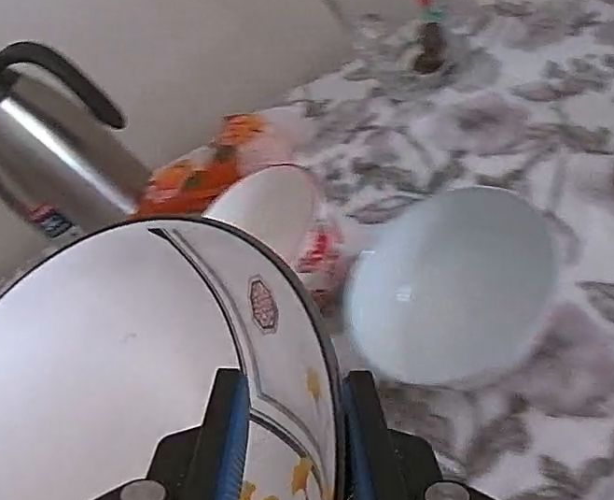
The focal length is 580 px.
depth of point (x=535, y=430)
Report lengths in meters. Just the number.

0.253

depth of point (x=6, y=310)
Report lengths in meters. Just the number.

0.193

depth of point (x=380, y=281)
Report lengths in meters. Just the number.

0.314

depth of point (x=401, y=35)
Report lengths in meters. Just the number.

0.416

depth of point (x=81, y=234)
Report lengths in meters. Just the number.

0.522

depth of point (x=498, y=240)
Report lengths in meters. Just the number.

0.294

